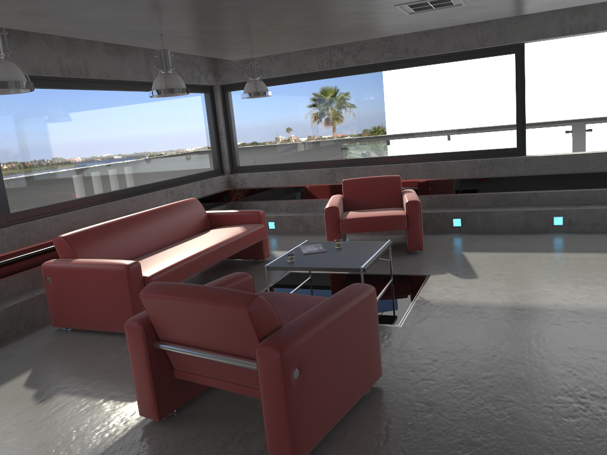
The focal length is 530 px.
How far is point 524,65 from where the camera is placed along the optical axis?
700cm

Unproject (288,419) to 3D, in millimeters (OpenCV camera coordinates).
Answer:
(-73, 923, 2531)

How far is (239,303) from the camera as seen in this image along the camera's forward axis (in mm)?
2572

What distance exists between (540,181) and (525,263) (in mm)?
1978

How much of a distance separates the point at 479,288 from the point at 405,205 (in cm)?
166

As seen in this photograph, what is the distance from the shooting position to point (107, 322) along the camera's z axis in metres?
4.64

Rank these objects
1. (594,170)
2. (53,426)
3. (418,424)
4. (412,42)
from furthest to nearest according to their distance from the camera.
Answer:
(412,42)
(594,170)
(53,426)
(418,424)

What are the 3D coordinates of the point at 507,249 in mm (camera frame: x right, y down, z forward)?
(2414, 264, 6232)

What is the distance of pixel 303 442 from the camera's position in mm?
2605

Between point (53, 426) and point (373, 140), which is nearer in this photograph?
point (53, 426)

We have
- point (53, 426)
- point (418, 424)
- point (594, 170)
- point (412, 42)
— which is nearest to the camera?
point (418, 424)

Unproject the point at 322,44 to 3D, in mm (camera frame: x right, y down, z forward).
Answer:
(233, -2290, 6561)

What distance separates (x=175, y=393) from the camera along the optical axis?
322cm

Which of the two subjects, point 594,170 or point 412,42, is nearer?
point 594,170

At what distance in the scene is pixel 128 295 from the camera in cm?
449

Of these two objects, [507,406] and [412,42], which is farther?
[412,42]

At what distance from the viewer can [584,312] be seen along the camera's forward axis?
4.19 metres

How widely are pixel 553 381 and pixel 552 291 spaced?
172 cm

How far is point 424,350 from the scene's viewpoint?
3801 millimetres

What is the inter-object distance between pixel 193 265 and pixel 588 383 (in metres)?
3.49

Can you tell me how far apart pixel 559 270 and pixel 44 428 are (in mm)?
4718

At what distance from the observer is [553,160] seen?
276 inches

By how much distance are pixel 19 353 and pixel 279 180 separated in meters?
4.98
